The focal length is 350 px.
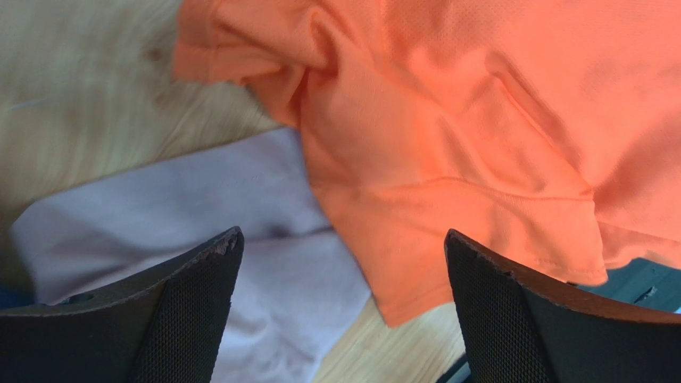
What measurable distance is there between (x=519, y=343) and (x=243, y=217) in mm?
139

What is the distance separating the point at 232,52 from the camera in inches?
5.57

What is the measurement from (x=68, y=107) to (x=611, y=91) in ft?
0.822

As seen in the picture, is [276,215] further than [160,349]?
Yes

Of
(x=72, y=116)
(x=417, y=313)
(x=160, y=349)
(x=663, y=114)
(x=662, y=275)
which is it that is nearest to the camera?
(x=160, y=349)

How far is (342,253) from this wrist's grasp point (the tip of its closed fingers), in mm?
50

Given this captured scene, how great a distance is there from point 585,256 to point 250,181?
198 mm

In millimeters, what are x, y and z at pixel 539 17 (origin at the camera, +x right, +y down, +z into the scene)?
(84, -77, 148)

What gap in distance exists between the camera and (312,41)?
0.454ft

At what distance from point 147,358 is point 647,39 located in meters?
0.225

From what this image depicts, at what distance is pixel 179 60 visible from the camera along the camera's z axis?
0.143 metres

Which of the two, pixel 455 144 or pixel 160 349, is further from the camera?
pixel 455 144

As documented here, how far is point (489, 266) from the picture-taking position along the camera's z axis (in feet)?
0.344

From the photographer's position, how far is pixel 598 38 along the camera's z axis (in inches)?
5.97

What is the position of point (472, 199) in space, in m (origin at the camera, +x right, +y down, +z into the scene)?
(0.071, 0.003, 0.192)

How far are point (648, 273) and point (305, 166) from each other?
0.295 metres

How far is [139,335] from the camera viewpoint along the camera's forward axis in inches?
2.98

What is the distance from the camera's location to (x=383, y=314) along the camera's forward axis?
235mm

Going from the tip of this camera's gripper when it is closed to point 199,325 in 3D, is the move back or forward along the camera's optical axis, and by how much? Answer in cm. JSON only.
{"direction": "back", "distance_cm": 4.2}

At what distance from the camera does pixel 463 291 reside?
0.127 meters

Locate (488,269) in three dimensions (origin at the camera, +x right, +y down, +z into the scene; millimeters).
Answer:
(44, 23, 105)

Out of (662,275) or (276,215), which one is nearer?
(276,215)

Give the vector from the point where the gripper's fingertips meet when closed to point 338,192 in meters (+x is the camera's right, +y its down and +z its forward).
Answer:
(-0.003, -0.020, 0.022)

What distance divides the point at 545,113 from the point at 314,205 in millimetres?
126

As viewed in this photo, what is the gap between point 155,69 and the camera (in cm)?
14.8

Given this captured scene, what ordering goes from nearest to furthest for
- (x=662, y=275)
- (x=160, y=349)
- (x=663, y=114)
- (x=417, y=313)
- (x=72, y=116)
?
1. (x=160, y=349)
2. (x=72, y=116)
3. (x=663, y=114)
4. (x=417, y=313)
5. (x=662, y=275)

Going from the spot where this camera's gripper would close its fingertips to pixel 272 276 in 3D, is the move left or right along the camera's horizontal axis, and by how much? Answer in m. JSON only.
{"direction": "left", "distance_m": 0.039}
